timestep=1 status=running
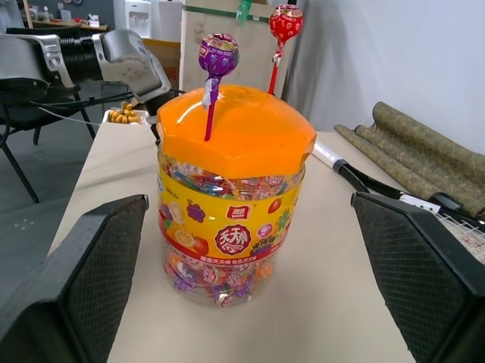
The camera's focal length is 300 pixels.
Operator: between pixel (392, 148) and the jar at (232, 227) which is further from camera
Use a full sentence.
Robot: Of pixel (392, 148) and the jar at (232, 227), the camera is farther from pixel (392, 148).
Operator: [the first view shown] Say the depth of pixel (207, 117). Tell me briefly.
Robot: The camera depth at pixel (207, 117) is 221 millimetres.
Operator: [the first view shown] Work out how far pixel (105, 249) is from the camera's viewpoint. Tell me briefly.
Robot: The distance from the camera to pixel (105, 249) is 69 millimetres.
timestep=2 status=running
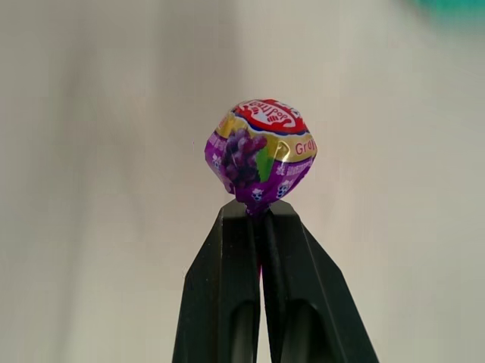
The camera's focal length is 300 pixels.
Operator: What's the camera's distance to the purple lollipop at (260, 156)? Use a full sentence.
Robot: The picture puts the purple lollipop at (260, 156) at a depth of 73 millimetres.
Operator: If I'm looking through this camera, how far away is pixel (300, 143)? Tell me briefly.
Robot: The camera's distance to pixel (300, 143) comes out to 75 millimetres.
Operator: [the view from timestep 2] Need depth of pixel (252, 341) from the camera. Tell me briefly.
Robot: Pixel (252, 341) sits 61 millimetres from the camera.
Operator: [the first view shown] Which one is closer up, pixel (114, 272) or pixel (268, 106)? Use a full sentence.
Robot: The nearer to the camera, of pixel (114, 272) and pixel (268, 106), is pixel (114, 272).
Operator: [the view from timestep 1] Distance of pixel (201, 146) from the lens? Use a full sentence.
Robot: From where the picture was taken, pixel (201, 146) is about 232 millimetres away.
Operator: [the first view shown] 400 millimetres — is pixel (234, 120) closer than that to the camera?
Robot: Yes.
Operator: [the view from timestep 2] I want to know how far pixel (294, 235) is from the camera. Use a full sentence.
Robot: Relative to the camera, pixel (294, 235) sits at a depth of 72 millimetres.
